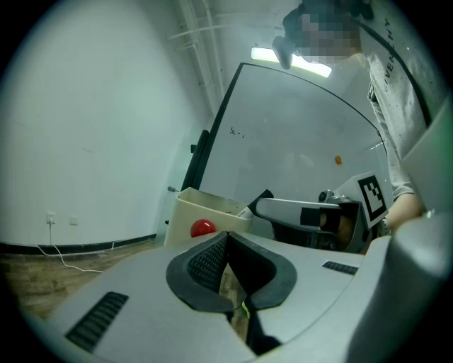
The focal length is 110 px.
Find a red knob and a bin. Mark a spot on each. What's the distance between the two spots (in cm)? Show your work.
Red knob: pixel (202, 229), depth ≈ 11.8 cm
Bin: pixel (206, 210), depth ≈ 13.8 cm
Offset in the image plane ≈ 1.7 cm
Depth offset = 13.8 − 11.8 = 2.0 cm
Distance = √(offset in the image plane² + depth offset²) = √(1.7² + 2.0²) = 2.6 cm
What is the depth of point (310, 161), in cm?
27.3
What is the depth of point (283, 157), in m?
0.276
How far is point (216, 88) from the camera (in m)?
2.057
